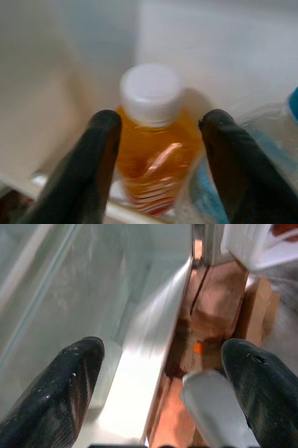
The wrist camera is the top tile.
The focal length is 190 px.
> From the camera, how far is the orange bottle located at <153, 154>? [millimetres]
110 millimetres
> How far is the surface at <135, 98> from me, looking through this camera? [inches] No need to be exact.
3 inches
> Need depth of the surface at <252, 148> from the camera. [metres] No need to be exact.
0.07 metres
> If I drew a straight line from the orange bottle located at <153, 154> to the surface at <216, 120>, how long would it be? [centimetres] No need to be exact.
4 centimetres
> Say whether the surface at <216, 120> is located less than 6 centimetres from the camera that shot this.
nope
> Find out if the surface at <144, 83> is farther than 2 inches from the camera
yep
